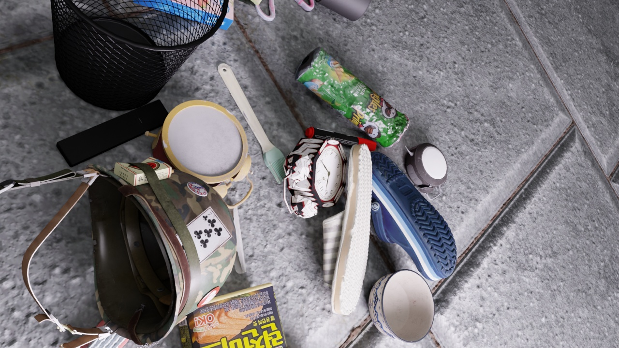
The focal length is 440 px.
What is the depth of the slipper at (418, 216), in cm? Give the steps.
Edge pixels: (371, 177), (454, 270)
Real span parallel to the image plane ≈ 21.9 cm
Apparent span = sqrt((454 - 371)^2 + (270 - 177)^2) = 125 px
Distance = focal length * real span / apparent span = 440 * 21.9 / 125 = 77.1 cm
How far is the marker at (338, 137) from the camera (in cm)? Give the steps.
Edge pixels: (305, 131), (376, 146)
Real span parallel to the image plane ≈ 13.2 cm
Apparent span = sqrt((376 - 305)^2 + (146 - 131)^2) = 73 px
Distance = focal length * real span / apparent span = 440 * 13.2 / 73 = 79.6 cm
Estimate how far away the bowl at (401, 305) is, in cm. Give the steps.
Edge pixels: (401, 269), (402, 341)
Real span parallel to the image plane ≈ 12.0 cm
Apparent span = sqrt((402 - 401)^2 + (341 - 269)^2) = 72 px
Distance = focal length * real span / apparent span = 440 * 12.0 / 72 = 73.3 cm
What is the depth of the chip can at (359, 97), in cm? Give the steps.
Edge pixels: (303, 60), (401, 137)
Real span parallel to the image plane ≈ 22.8 cm
Apparent span = sqrt((401 - 303)^2 + (137 - 60)^2) = 125 px
Distance = focal length * real span / apparent span = 440 * 22.8 / 125 = 80.3 cm
